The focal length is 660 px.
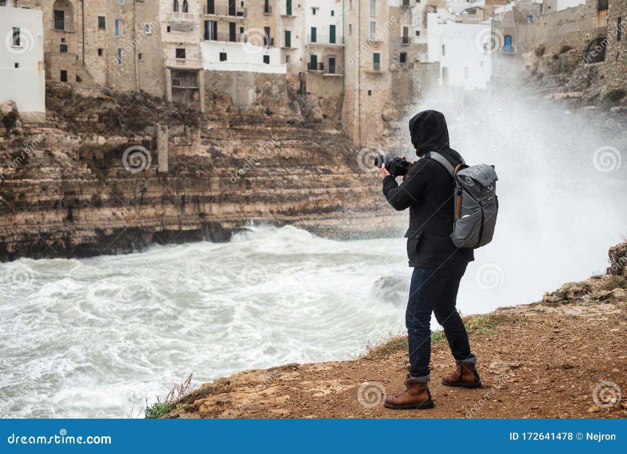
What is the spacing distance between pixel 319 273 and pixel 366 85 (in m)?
20.3

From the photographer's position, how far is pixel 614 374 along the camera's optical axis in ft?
17.0

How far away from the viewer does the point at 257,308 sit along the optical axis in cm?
1933

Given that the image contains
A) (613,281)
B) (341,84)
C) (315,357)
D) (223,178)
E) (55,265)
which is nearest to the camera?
(613,281)

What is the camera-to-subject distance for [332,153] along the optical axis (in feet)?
134

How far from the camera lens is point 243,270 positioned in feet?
90.6

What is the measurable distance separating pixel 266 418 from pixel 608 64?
102 ft

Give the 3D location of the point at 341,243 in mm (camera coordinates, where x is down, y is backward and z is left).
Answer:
(920, -36281, -1550)

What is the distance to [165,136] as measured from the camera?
36.2m

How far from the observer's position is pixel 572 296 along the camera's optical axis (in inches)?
344

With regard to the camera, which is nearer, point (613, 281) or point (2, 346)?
point (613, 281)

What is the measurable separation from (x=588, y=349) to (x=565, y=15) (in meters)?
38.0

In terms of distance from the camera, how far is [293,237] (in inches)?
1439

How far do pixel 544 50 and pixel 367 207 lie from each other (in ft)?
47.5

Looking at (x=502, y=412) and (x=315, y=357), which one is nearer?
(x=502, y=412)

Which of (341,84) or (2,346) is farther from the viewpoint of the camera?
(341,84)

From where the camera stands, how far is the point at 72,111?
34312 millimetres

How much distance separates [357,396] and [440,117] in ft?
7.50

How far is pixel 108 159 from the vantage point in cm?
3462

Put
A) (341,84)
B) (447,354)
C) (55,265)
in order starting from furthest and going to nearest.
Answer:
(341,84) → (55,265) → (447,354)

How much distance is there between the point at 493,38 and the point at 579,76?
47.4 ft

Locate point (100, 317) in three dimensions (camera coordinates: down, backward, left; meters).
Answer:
(2.56, -18.89, 6.05)

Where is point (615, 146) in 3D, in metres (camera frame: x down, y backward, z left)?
(-3.43, -28.28, -12.84)
